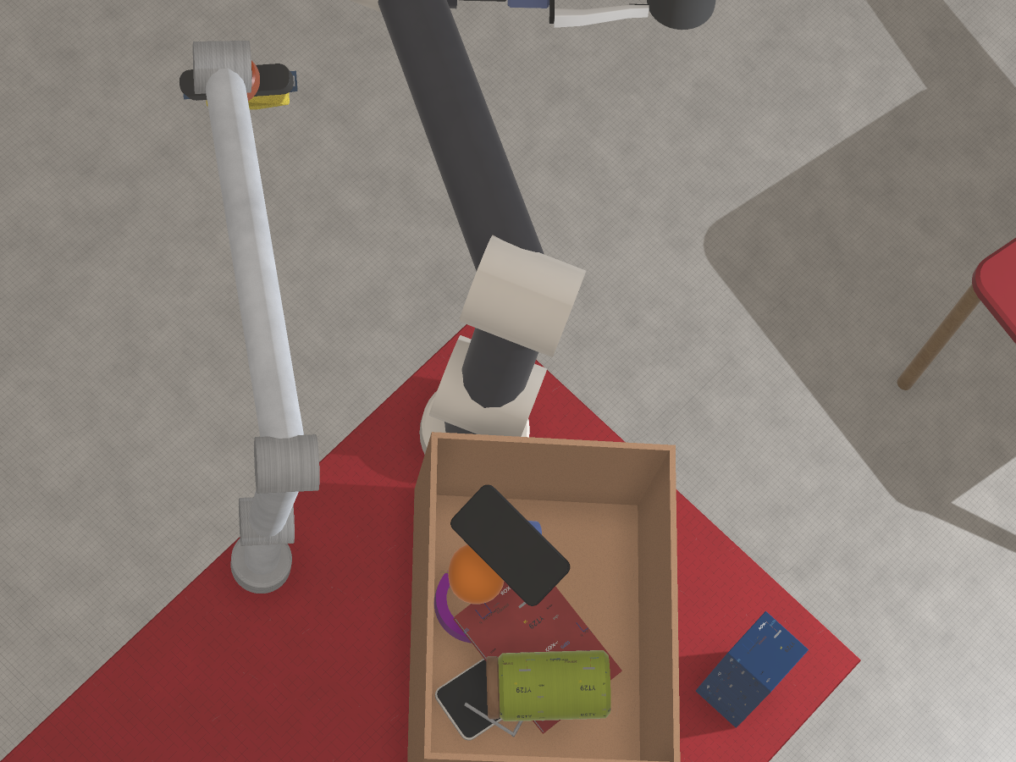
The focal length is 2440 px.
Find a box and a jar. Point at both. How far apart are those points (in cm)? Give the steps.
Box: pixel (751, 669), depth ≈ 292.1 cm
Jar: pixel (549, 686), depth ≈ 295.0 cm
Offset across the image ≈ 24.3 cm
Depth offset = 295.0 - 292.1 = 2.9 cm
Total distance = √(offset across the image² + depth offset²) = √(24.3² + 2.9²) = 24.5 cm
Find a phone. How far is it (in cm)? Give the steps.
Location: (510, 545)
Edges: (467, 502), (552, 588)
Size in the image = √((552 - 467)² + (588 - 502)²) = 121 px
Real size ≈ 14.9 cm
Depth = focal length · real size / size in the image = 2440 · 14.9 / 121 = 300.5 cm
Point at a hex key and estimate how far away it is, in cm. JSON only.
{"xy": [494, 722], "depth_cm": 304.2}
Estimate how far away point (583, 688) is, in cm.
295.0
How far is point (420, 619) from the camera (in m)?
2.956
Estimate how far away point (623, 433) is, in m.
4.147
